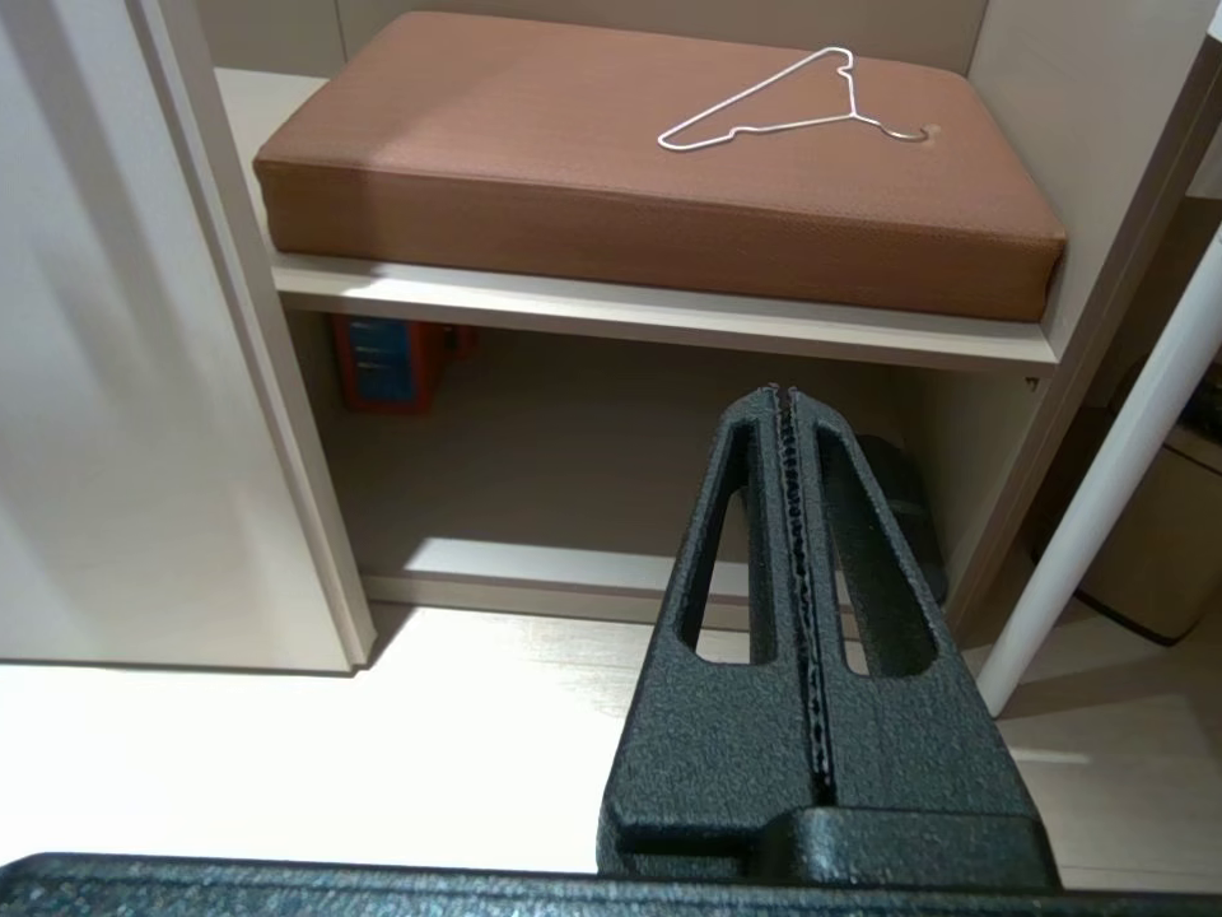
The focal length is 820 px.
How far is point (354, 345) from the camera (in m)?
1.019
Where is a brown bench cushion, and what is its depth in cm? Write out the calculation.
Pixel: (467, 157)
Opposite edges: (284, 124), (1042, 196)
Size in pixels = √((1042 - 284)² + (196 - 124)²) = 761 px
True size ≈ 65.7 cm
Distance = focal length · true size / size in pixels = 820 · 65.7 / 761 = 70.8 cm
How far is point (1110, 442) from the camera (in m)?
0.642
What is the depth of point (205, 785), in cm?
77.6
